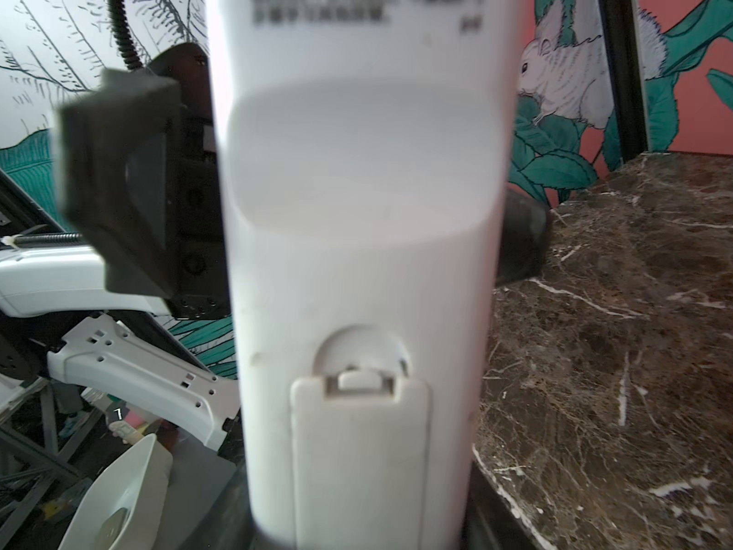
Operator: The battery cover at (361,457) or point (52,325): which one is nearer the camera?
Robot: battery cover at (361,457)
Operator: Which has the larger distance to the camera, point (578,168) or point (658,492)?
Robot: point (578,168)
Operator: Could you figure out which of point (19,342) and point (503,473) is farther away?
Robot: point (19,342)
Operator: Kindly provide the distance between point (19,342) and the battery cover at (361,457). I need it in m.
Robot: 0.417
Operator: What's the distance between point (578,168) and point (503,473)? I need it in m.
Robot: 0.746
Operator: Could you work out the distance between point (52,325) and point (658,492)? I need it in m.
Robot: 0.580
